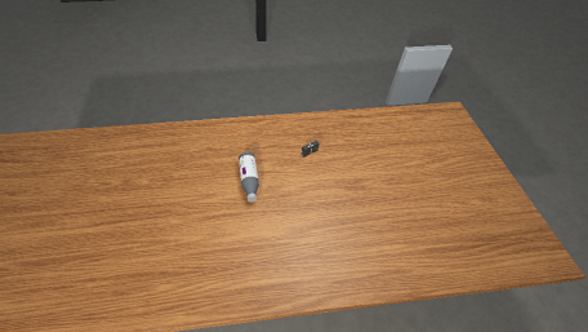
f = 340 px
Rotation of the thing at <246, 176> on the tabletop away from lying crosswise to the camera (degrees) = 79
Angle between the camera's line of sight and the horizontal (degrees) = 51
